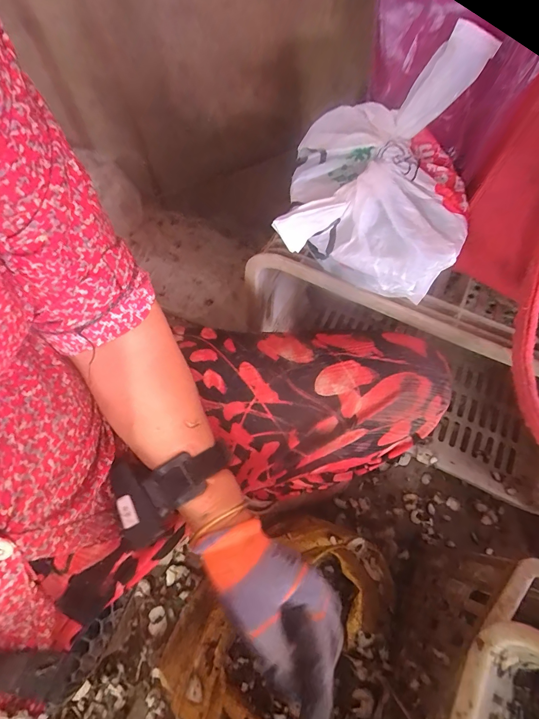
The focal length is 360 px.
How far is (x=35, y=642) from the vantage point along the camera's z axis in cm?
25.1

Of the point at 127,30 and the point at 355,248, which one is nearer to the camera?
the point at 355,248

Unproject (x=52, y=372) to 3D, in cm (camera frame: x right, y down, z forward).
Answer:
(-16.9, 1.0, 28.4)

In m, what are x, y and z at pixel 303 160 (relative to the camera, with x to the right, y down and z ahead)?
(0.032, -0.184, 0.336)

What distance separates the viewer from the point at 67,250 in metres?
0.218

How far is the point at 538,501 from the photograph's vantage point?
0.577 m

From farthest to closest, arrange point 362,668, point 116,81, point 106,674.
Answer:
point 116,81, point 106,674, point 362,668

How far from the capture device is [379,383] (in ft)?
1.001

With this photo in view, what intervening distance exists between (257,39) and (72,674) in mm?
780

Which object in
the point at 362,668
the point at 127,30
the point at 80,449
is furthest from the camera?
the point at 127,30

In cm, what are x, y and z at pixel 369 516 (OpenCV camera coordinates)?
(18.3, 28.6, 66.2)

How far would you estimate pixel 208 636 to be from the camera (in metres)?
0.497

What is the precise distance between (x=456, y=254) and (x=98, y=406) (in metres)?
0.324

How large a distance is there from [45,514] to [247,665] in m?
0.458

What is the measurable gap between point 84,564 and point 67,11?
0.809 metres

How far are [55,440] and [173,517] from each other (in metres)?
0.126

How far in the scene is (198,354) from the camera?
13.51 inches

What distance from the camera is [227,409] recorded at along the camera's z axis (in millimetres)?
328

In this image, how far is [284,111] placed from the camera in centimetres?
53.3

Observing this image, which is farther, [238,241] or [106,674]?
[238,241]

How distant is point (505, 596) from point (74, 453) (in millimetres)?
411

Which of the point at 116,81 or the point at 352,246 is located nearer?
the point at 352,246

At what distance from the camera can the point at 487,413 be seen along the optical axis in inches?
25.44
